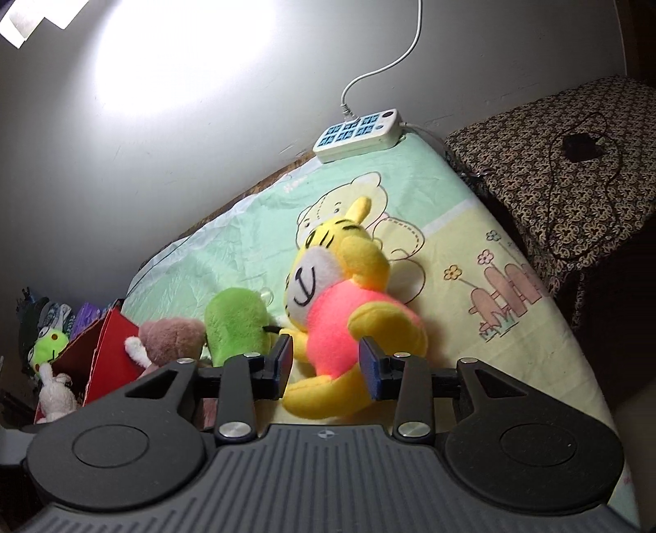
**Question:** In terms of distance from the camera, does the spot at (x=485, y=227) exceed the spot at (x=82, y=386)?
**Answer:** No

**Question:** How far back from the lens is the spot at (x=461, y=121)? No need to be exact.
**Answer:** 26 inches or so.

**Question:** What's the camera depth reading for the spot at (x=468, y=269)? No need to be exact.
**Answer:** Somewhere near 11 inches.

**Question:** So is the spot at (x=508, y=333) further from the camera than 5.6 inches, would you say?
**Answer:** Yes

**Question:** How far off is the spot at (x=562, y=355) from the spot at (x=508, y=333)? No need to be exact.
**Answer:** roughly 2 inches

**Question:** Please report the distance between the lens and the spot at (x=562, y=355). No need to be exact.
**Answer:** That's 7 inches.

